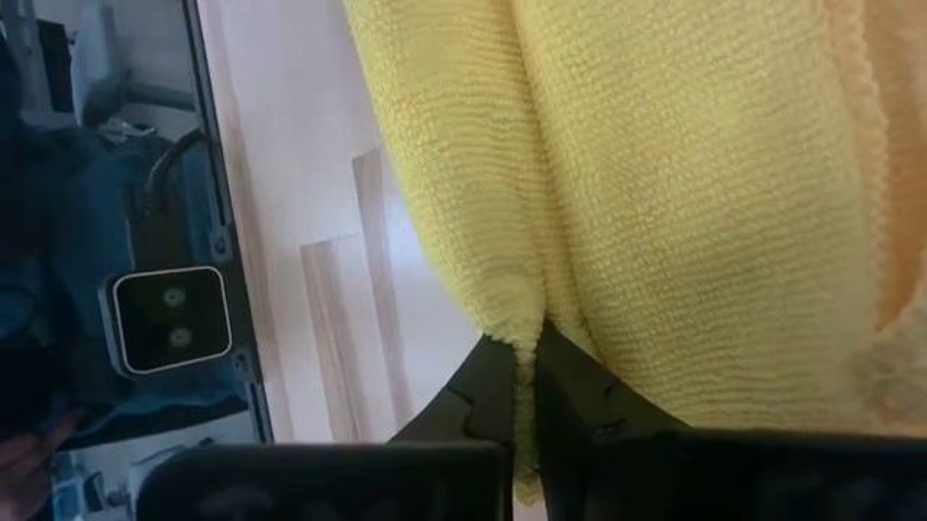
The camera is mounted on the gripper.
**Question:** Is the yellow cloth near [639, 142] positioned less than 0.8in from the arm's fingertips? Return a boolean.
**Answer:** False

